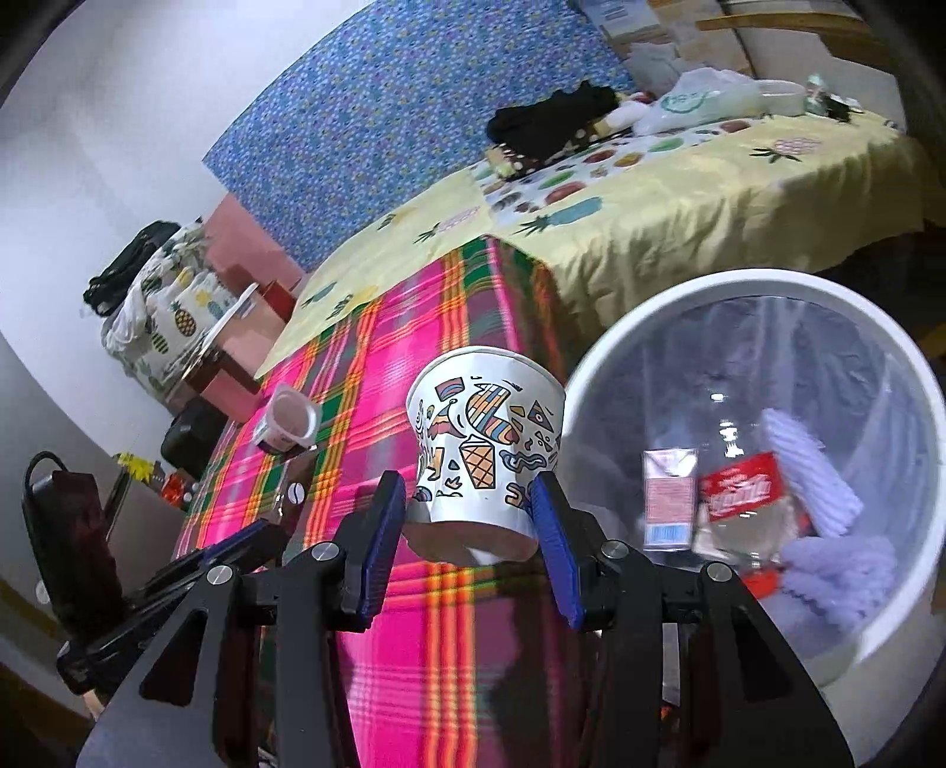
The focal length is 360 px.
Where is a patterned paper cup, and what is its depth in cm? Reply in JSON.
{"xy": [484, 412], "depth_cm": 12.9}
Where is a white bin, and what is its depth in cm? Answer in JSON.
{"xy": [740, 315], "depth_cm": 19.1}
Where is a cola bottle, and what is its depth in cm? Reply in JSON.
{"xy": [744, 494], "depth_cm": 15.7}
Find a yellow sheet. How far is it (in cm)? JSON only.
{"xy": [714, 206], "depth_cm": 37.7}
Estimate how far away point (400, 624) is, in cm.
16.8
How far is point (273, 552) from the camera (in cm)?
16.6
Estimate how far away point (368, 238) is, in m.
1.23
